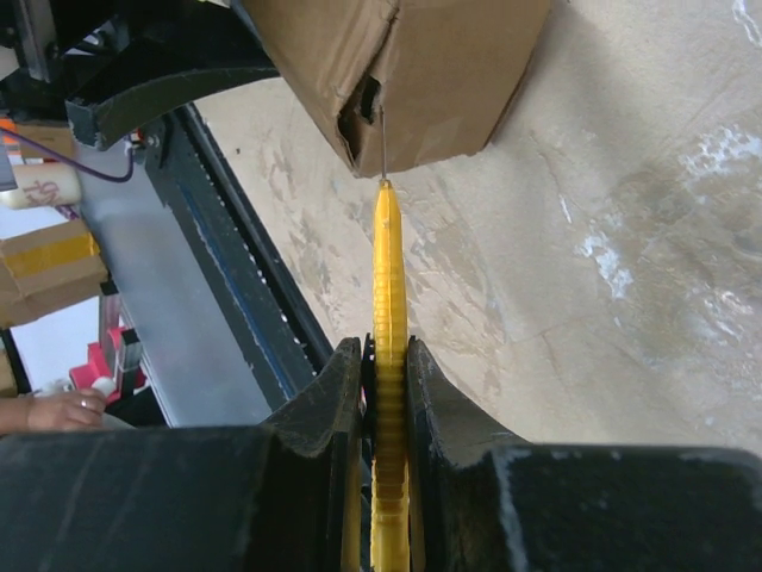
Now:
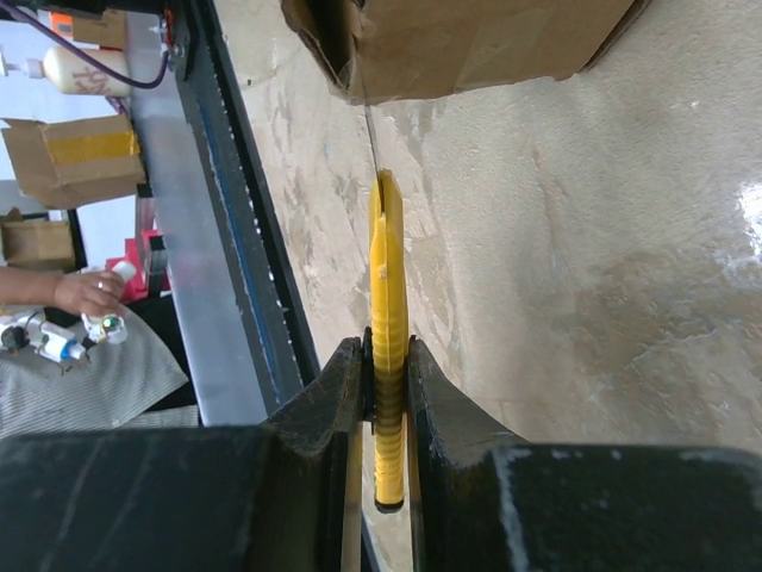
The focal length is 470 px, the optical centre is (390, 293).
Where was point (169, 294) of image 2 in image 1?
[146, 388]
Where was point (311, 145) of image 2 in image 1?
[316, 186]
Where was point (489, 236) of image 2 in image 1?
[506, 205]
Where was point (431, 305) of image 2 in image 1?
[463, 279]
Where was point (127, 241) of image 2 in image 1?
[91, 346]
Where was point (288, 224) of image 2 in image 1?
[298, 263]
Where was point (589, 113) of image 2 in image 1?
[568, 94]
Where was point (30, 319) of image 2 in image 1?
hidden
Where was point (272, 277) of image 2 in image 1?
[285, 318]
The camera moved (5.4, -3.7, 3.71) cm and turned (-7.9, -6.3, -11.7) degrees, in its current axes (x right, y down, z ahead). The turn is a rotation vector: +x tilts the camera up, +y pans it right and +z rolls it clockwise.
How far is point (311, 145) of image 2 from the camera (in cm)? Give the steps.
Same point in image 1: (316, 186)
Lens distortion: small
Corrected for the turn = (316, 186) rotated by (7.9, 6.3, 11.7) degrees = (397, 109)
Shift in x = 397 - 311 = 86 px
Pixels from centre = 397 - 390 = 7 px
Depth = (focal length · move right - pixels from centre · move ahead) / shift = (470 · 5.4 - 7 · 3.71) / 86 = (2538 - 25.97) / 86 = 2512.03 / 86 = 29.2 cm
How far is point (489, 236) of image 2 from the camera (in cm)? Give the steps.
Same point in image 1: (506, 205)
Lens distortion: small
Corrected for the turn = (506, 205) rotated by (7.9, 6.3, 11.7) degrees = (591, 165)
Shift in x = 591 - 489 = 102 px
Pixels from centre = 591 - 390 = 201 px
Depth = (focal length · move right - pixels from centre · move ahead) / shift = (470 · 5.4 - 201 · 3.71) / 102 = (2538 - 745.71) / 102 = 1792.29 / 102 = 17.6 cm
